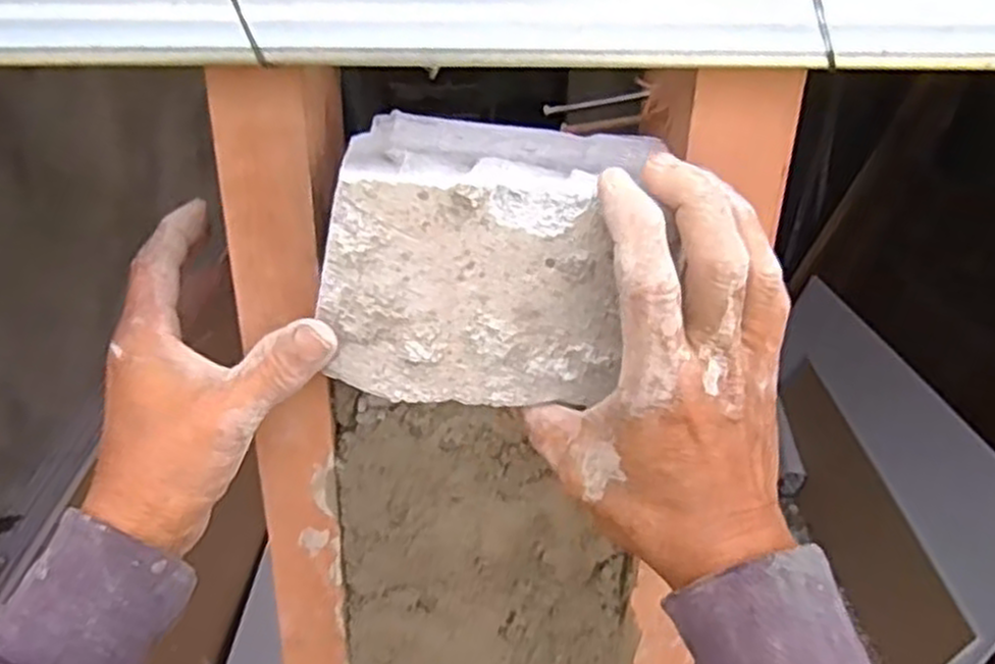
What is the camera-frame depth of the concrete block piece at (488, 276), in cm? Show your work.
Opposite edges: (328, 375), (661, 145)
Real size across the view ~ 19.1 cm
Size in pixels = sqrt((661 - 328)**2 + (375 - 145)**2) = 405 px
Focal length ~ 810 px
Distance = focal length * real size / size in pixels = 810 * 19.1 / 405 = 38.2 cm
